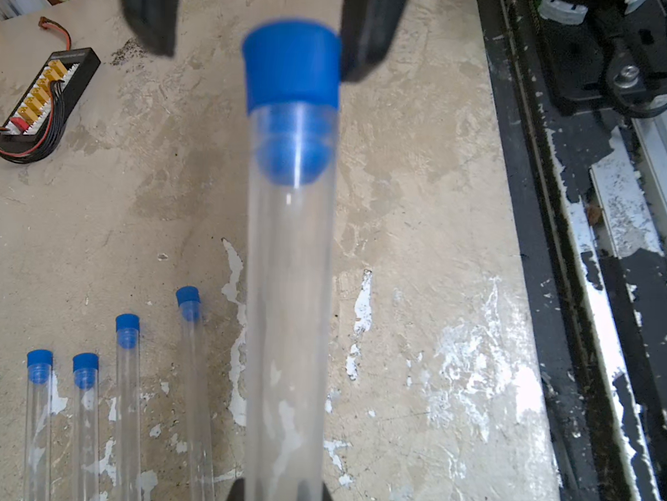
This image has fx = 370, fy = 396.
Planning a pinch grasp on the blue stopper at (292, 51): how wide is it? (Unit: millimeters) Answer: 15mm
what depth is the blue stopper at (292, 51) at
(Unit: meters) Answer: 0.056m
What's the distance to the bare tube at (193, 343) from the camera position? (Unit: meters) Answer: 0.260m
